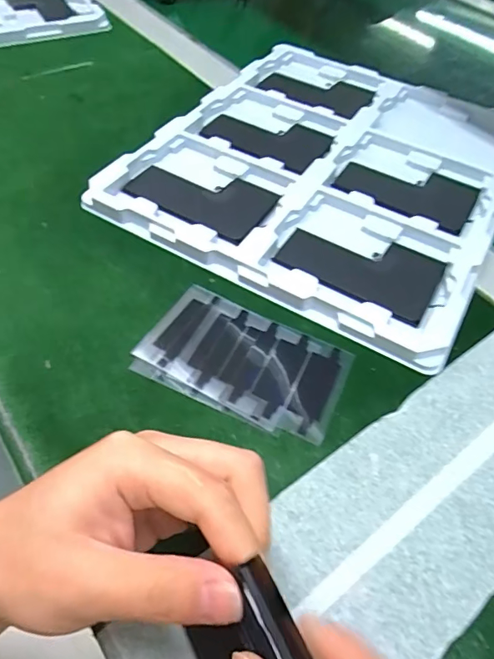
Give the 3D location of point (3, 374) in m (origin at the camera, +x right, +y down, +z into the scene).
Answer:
(-0.135, 0.025, 0.265)

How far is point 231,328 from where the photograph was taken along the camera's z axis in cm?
29.3

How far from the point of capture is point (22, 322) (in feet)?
0.946

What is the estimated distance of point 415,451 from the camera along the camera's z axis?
25.4 centimetres

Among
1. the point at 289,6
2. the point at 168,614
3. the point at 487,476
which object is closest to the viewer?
the point at 168,614

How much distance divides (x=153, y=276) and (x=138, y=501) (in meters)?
0.182

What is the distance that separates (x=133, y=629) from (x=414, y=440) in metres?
0.163

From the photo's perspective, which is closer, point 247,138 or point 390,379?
point 390,379

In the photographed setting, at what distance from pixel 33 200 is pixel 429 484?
0.330m

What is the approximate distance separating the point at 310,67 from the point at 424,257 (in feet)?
0.943

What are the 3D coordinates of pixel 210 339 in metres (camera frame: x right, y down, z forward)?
(-0.022, 0.006, 0.287)

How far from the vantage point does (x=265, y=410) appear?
26.2cm

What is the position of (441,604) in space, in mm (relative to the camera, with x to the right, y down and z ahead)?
(87, 123, 213)

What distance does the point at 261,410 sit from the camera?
262 millimetres

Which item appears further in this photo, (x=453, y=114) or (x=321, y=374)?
(x=453, y=114)

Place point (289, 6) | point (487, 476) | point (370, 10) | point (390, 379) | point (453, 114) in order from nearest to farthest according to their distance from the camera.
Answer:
point (487, 476) < point (390, 379) < point (453, 114) < point (370, 10) < point (289, 6)

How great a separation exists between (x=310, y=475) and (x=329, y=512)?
19 mm

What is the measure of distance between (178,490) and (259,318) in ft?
0.516

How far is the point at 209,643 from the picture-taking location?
7.78 inches

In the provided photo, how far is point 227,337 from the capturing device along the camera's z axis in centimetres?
28.9

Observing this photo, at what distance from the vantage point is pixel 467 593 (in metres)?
0.215

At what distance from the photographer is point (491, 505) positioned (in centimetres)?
23.9

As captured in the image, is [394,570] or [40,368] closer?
[394,570]
